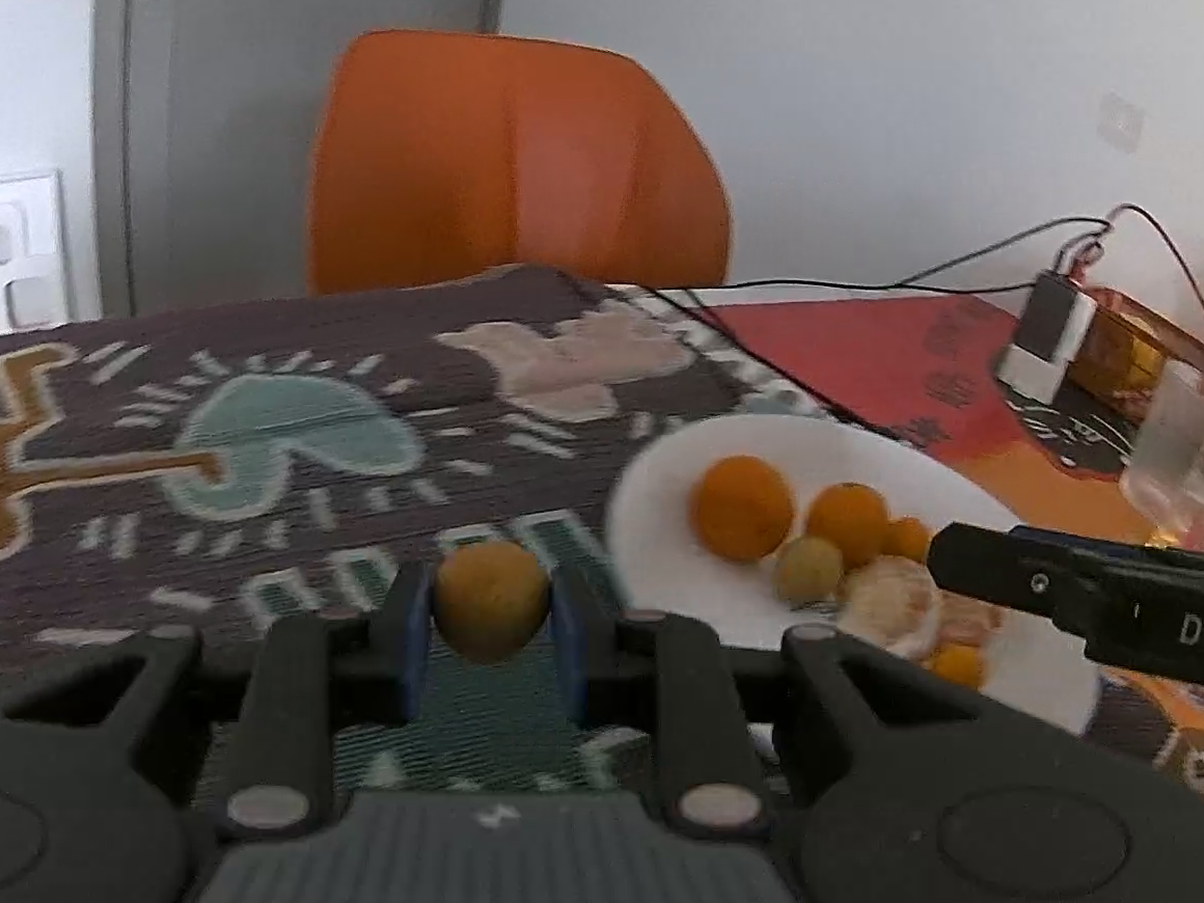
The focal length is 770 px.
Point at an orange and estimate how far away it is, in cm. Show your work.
Position in the image: (743, 502)
Edge pixels: (704, 545), (778, 472)
Apparent span = sqrt((778 - 704)^2 + (545 - 472)^2) = 104 px
Real span: about 4.1 cm
Distance from the camera = focal length * real span / apparent span = 770 * 4.1 / 104 = 30.4 cm
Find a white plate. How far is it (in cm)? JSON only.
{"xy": [1043, 676], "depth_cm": 22.6}
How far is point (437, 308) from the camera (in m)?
0.483
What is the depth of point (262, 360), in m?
0.398
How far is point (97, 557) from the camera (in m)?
0.257
